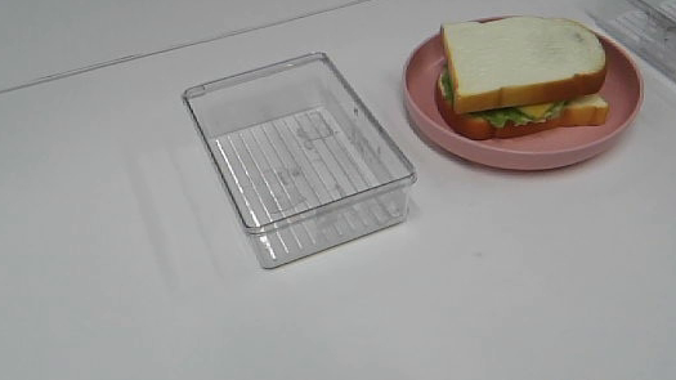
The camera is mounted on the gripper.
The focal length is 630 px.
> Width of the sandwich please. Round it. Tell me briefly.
I'd say 14 centimetres.
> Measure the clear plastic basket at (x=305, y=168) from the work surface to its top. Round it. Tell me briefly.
Its top is 5 centimetres up.
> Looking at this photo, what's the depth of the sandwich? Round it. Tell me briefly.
It's 53 centimetres away.
